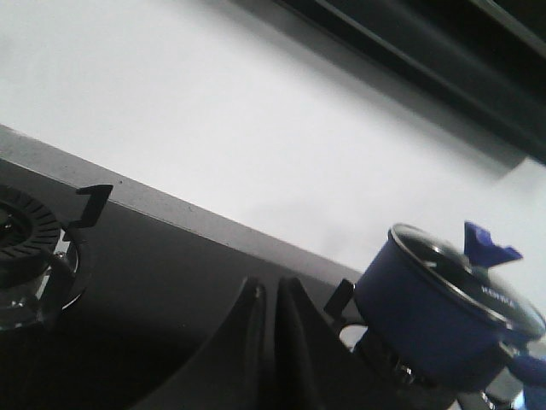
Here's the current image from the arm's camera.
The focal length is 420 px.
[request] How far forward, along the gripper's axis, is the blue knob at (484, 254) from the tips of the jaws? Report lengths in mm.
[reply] 249 mm along the approach axis.
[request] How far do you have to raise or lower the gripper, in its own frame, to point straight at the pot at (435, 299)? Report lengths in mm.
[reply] The gripper should go 141 mm down.
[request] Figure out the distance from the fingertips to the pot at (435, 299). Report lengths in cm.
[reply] Approximately 28.4 cm.
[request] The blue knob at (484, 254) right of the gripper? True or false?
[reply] true
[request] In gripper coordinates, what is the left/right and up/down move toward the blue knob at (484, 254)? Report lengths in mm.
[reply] Shift 200 mm right and 125 mm down.
